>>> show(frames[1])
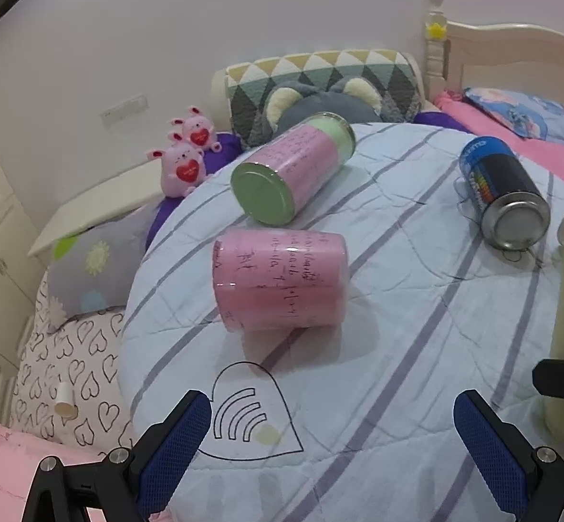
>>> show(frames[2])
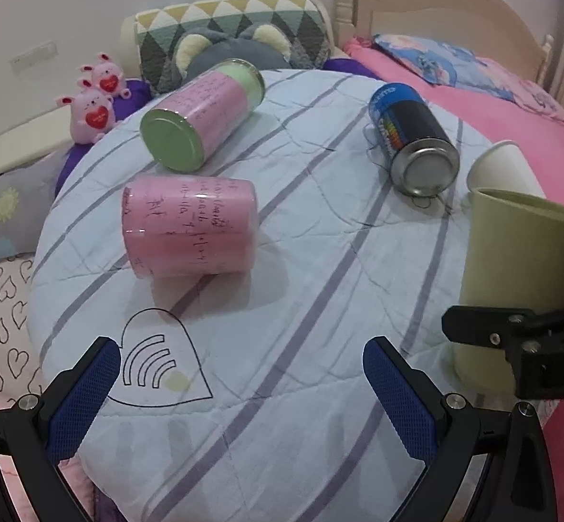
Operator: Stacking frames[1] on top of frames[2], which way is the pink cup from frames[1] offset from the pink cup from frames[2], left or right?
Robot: right
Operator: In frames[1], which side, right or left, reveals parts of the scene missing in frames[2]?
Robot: left
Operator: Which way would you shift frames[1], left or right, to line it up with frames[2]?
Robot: left
